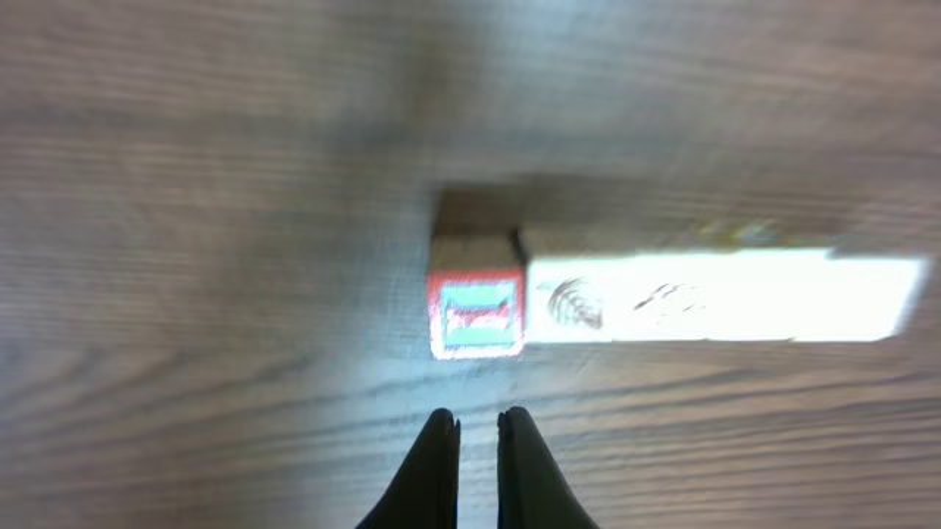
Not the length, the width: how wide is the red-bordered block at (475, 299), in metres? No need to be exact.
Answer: Best guess: 0.03 metres.
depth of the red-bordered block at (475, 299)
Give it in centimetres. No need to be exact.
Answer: 15 centimetres or so.
